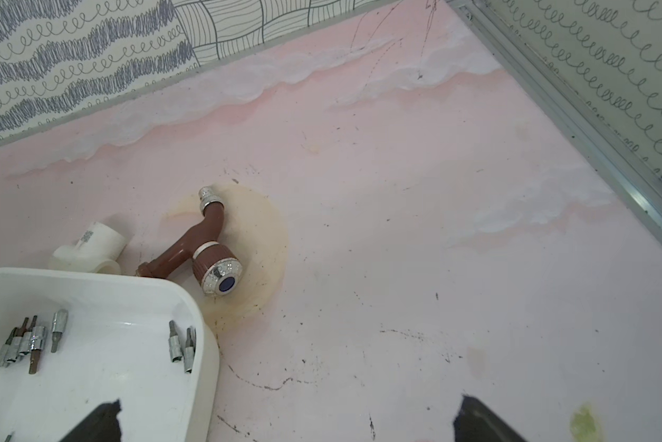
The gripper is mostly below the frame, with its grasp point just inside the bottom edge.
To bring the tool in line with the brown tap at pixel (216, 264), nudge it left.
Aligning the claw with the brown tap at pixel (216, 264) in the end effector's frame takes 5.8 cm to the left and 7.7 cm down.
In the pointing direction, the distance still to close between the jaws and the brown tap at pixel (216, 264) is 18.3 cm.
